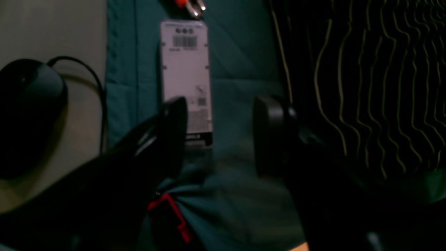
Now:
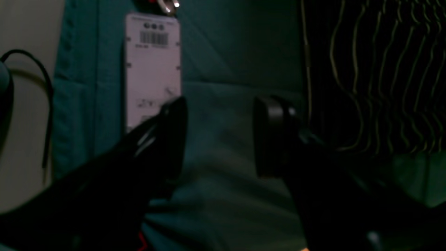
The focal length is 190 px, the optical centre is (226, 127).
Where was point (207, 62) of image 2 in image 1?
[232, 60]
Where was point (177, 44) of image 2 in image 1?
[205, 45]
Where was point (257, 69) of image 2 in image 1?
[279, 64]
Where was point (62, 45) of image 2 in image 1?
[110, 54]
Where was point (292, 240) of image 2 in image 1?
hidden
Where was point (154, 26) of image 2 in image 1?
[184, 31]
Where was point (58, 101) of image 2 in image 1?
[109, 102]
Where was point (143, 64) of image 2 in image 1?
[177, 66]
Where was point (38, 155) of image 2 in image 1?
[95, 147]
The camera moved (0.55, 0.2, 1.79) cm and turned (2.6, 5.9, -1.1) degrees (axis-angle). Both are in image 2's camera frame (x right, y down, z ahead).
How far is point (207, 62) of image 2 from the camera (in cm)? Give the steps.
Match in image 1: (232, 60)
Lens distortion: small
Without the rotation = (232, 60) rotated by (-2.6, -5.9, 1.1) degrees = (214, 69)
Parallax in x = 214 - 207 = 7 px, too small to triangulate
Estimated depth ≈ 19.9 cm
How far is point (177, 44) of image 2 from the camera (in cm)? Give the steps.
Match in image 1: (205, 45)
Lens distortion: small
Without the rotation = (205, 45) rotated by (-2.6, -5.9, 1.1) degrees = (187, 53)
Parallax in x = 187 - 177 = 10 px
Pixels from centre = 187 - 226 = -39 px
Depth = (focal length · move right - pixels from centre · move ahead) / parallax = (190 · 0.55 - (-39) · 1.79) / 10 = (104.5 - (-69.81)) / 10 = 174.31 / 10 = 17.4 cm
